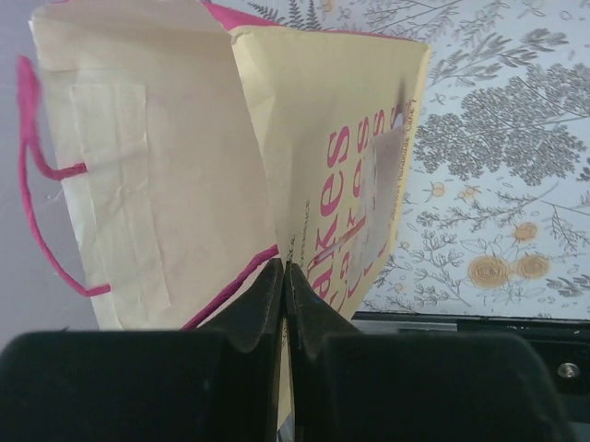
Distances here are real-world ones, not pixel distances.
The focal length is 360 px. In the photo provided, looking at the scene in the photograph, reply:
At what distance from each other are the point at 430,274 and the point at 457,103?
0.19 metres

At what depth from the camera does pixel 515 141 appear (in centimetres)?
33.4

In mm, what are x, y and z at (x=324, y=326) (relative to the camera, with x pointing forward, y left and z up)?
(81, -8, -23)

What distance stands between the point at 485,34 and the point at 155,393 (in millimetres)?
384

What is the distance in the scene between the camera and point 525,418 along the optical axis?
0.096 feet

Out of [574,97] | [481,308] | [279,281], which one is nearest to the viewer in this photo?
[279,281]

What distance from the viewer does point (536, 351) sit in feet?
1.28

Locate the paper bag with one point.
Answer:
(166,185)

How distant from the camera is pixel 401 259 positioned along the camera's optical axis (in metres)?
0.42

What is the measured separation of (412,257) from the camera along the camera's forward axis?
0.41 m

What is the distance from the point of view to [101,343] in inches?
1.32

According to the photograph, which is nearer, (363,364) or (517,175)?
(363,364)

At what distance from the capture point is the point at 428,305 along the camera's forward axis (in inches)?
16.68

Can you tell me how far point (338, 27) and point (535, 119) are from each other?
20.2 cm

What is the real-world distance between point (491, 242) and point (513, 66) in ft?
0.56

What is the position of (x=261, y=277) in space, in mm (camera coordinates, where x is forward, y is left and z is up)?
(120, 9, -18)

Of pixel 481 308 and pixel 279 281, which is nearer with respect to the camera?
pixel 279 281

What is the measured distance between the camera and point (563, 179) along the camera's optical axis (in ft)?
1.09
